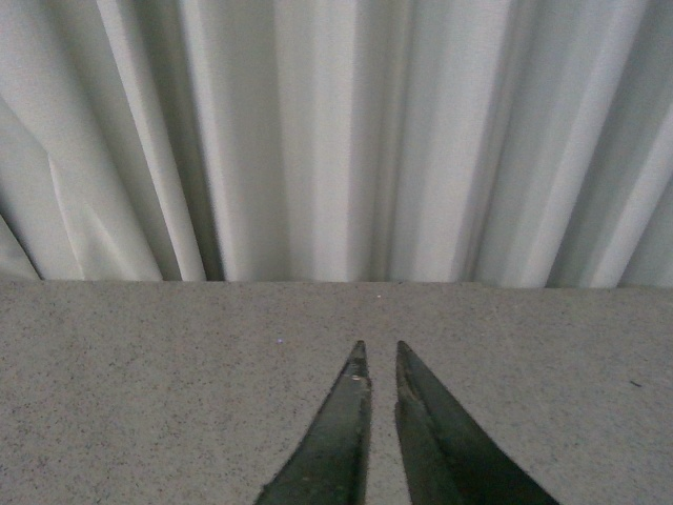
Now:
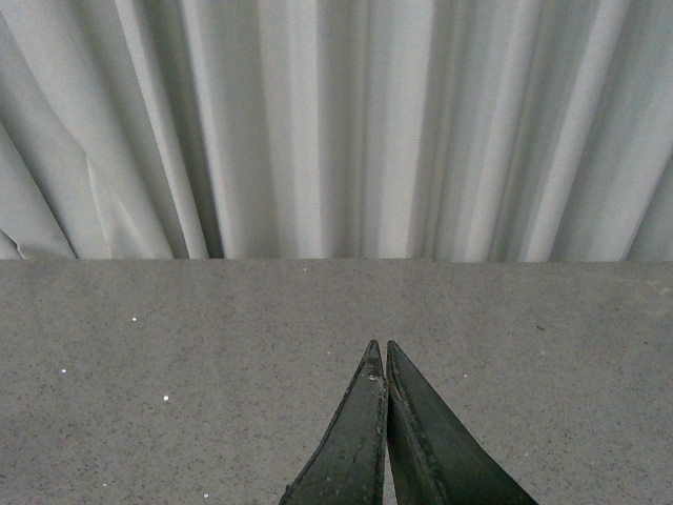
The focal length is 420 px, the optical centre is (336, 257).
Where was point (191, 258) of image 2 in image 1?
[185, 280]
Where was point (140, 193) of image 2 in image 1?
[119, 201]
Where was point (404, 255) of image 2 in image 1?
[447, 280]
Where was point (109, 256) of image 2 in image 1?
[81, 276]
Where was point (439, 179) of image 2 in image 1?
[493, 190]
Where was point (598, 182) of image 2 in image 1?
out of view
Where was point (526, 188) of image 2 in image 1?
[599, 204]
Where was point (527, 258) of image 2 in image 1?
[593, 287]
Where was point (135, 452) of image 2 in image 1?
out of view
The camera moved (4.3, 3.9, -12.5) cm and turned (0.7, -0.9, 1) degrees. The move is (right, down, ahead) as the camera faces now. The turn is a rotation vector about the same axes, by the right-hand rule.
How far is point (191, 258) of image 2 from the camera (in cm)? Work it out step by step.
Same point in image 1: (185, 280)
Lens distortion: small
With the camera's turn undone = (185, 280) rotated by (-0.7, 0.9, -1) degrees = (193, 288)
Shift in y = 288 − 258 = 30 px
Pixels from centre = 288 − 257 = 31 px
Depth = (focal length × move down − pixels from centre × move ahead) / shift = (420 × 3.9 − 31 × (-12.5)) / 30 = (1638 − (-387.5)) / 30 = 2025.5 / 30 = 67.5 cm
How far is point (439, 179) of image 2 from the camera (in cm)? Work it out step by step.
Same point in image 1: (493, 190)
Lens distortion: small
With the camera's turn undone = (493, 190) rotated by (-0.7, 0.9, -1) degrees = (499, 192)
Shift in x = 499 − 439 = 60 px
Pixels from centre = 499 − 336 = 163 px
Depth = (focal length × move right − pixels from centre × move ahead) / shift = (420 × 4.3 − 163 × (-12.5)) / 60 = (1806 − (-2037.5)) / 60 = 3843.5 / 60 = 64.1 cm
